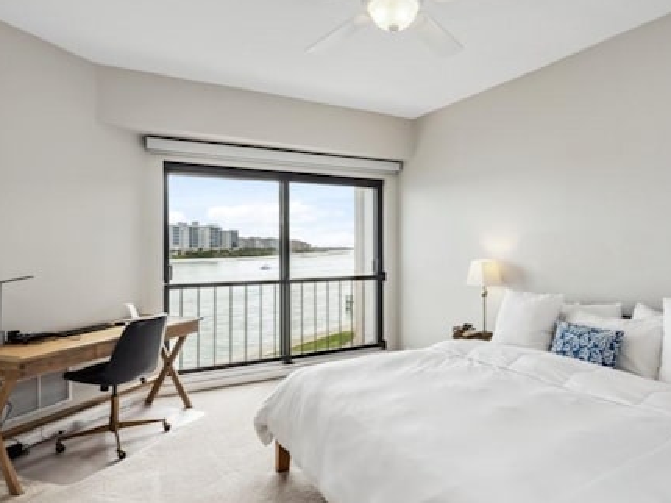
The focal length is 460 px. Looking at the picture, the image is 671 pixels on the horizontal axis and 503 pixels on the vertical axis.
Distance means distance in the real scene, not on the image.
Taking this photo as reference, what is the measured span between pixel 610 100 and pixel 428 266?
2.28m

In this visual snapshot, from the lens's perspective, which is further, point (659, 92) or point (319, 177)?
point (319, 177)

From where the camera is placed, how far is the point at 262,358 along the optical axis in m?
4.68

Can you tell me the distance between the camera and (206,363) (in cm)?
449

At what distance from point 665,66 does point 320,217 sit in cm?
321

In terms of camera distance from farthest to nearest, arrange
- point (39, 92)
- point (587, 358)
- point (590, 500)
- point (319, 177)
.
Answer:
1. point (319, 177)
2. point (39, 92)
3. point (587, 358)
4. point (590, 500)

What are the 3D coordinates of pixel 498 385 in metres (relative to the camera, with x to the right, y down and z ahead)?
(0.79, 0.64, 2.14)

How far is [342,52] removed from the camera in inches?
130

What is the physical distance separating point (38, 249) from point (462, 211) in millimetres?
3410

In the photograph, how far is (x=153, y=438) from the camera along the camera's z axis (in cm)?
318

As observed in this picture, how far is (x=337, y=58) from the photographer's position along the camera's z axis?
11.2 ft

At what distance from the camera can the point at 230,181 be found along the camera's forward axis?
4509mm

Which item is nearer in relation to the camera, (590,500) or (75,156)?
(590,500)

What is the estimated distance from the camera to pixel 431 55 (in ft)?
10.9

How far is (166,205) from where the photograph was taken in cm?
421

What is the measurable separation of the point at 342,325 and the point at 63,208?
116 inches

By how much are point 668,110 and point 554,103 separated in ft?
2.79

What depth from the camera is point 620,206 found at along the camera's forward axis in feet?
9.88

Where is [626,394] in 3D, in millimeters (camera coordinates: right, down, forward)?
(1305, 640, 1958)

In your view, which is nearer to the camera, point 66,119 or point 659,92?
point 659,92

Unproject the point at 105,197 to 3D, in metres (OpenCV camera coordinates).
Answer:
(-1.77, -0.41, 3.74)

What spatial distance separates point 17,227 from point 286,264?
2232 mm

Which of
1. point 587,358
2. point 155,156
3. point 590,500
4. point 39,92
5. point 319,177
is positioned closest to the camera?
point 590,500
